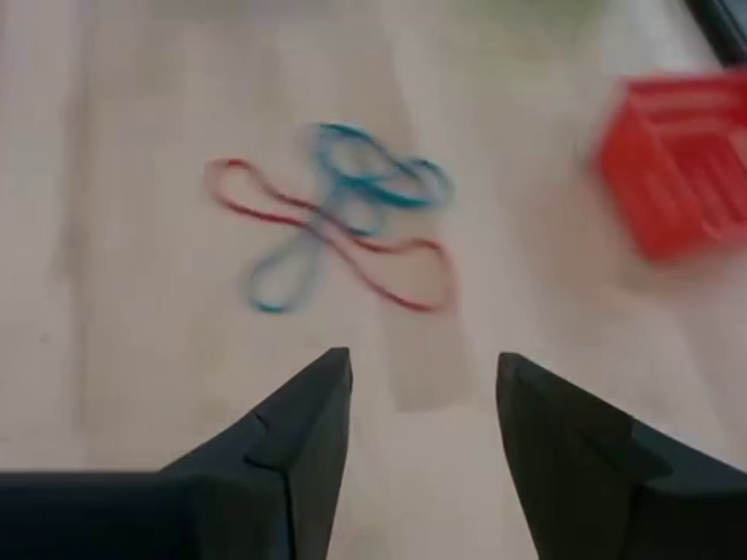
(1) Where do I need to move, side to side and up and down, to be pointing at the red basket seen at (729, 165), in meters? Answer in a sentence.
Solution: Correction is 0.251m to the right and 0.005m up.
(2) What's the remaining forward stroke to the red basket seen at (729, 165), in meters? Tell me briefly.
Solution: About 0.288m, forward only.
